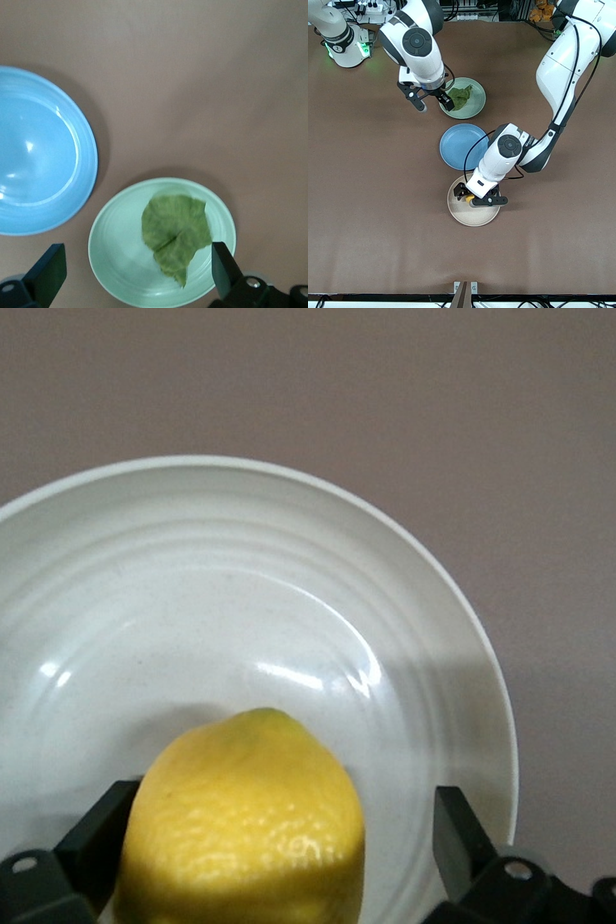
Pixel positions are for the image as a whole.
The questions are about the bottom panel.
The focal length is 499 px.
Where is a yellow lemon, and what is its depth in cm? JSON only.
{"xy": [240, 820], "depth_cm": 10.8}
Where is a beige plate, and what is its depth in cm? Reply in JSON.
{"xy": [200, 589], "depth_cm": 15.8}
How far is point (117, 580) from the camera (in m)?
0.146
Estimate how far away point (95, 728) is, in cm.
14.5
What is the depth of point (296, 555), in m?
0.165
